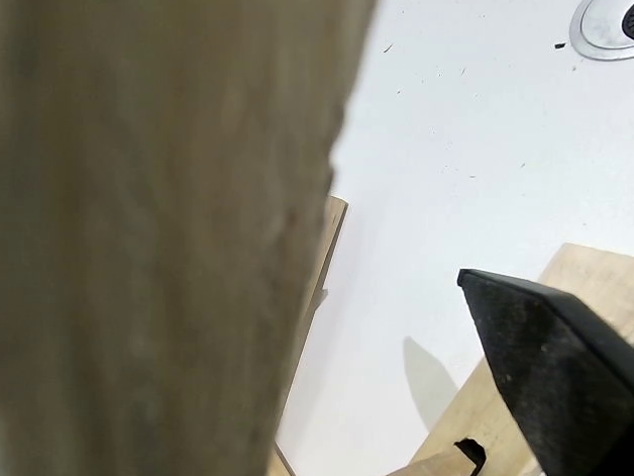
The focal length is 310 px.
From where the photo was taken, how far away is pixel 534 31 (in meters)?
0.204

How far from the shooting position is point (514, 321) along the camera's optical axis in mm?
74

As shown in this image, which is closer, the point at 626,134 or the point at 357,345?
the point at 626,134

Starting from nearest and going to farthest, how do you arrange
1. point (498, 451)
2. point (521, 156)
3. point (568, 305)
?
point (568, 305) → point (498, 451) → point (521, 156)

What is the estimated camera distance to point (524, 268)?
6.43 inches

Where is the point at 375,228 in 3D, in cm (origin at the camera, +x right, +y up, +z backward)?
(4.7, 0.7, -25.0)

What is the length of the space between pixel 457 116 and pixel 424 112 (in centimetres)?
3.1

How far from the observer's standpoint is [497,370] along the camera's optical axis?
7.9cm

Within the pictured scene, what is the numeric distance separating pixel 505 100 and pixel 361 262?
0.475 ft

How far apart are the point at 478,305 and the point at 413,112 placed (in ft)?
0.692

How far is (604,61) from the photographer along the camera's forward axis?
0.171 metres

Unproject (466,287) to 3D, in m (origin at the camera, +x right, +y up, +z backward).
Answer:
(0.047, -0.016, -0.096)

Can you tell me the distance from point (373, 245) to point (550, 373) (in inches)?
7.27

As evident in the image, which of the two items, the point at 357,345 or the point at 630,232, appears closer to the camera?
the point at 630,232

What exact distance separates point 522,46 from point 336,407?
0.946ft

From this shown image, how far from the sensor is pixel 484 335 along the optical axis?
0.086 metres

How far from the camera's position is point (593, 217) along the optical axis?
15.2 centimetres

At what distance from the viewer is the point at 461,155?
215mm

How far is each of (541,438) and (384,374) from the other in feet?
0.515

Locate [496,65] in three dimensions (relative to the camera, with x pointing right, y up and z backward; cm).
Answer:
(12.2, 11.8, -21.8)

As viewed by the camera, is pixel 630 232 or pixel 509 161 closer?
pixel 630 232

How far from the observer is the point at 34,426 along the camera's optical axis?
6.0 centimetres

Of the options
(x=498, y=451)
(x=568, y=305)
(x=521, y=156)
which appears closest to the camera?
(x=568, y=305)
